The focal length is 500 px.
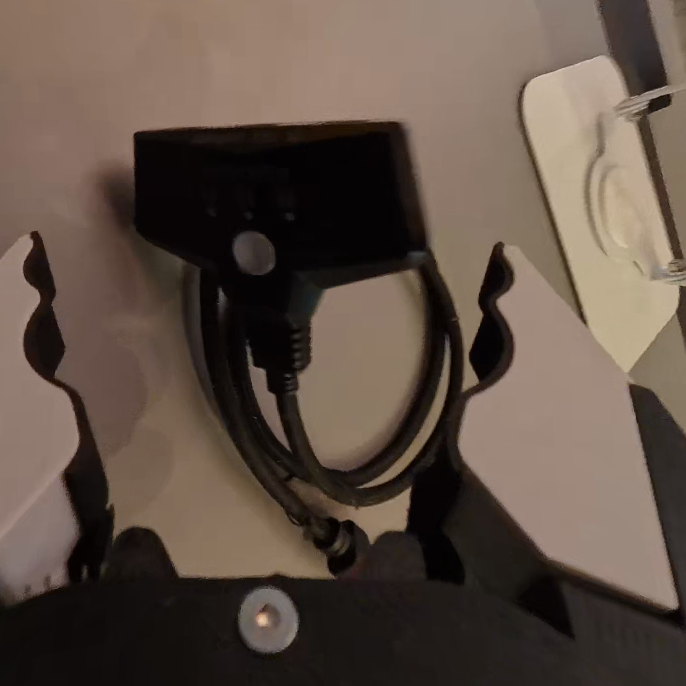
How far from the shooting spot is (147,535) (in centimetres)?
6.3

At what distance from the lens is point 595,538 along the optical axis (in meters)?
0.07

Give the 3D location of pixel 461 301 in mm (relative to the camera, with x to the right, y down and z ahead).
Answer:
(63, -27, 296)

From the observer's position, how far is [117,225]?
0.538 feet

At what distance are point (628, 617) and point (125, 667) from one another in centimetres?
5.3

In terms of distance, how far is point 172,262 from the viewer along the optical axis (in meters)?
0.18

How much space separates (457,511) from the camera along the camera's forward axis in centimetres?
7.8

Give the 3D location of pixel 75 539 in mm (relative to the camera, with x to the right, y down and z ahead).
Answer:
(-41, 29, 73)

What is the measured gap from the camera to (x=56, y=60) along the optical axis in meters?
0.15

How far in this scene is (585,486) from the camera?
0.250ft

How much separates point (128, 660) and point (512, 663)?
0.04 m

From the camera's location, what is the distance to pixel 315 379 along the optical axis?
0.23 metres

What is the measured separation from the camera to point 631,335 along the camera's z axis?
1.408 ft

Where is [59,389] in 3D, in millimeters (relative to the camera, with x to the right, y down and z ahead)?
(-46, 7, 75)
